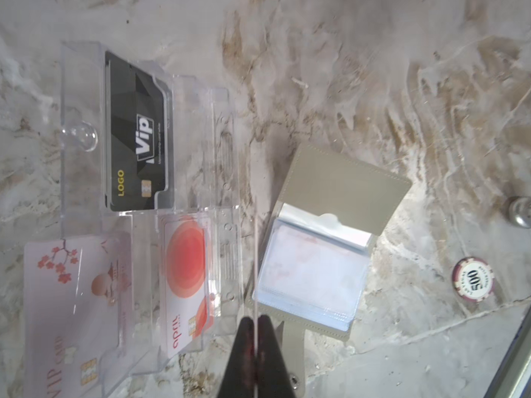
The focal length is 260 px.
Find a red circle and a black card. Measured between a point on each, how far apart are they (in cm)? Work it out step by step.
Red circle: pixel (187, 247), depth ≈ 19.3 cm
Black card: pixel (136, 146), depth ≈ 17.1 cm
Gap in the image plane ≈ 7.4 cm
Depth gap = 19.3 − 17.1 = 2.2 cm
Distance = √(gap in the image plane² + depth gap²) = √(7.4² + 2.2²) = 7.7 cm
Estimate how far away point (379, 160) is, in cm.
25.7
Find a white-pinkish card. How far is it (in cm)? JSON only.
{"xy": [78, 277], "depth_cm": 14.9}
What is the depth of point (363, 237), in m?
0.245
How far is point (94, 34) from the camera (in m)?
0.252
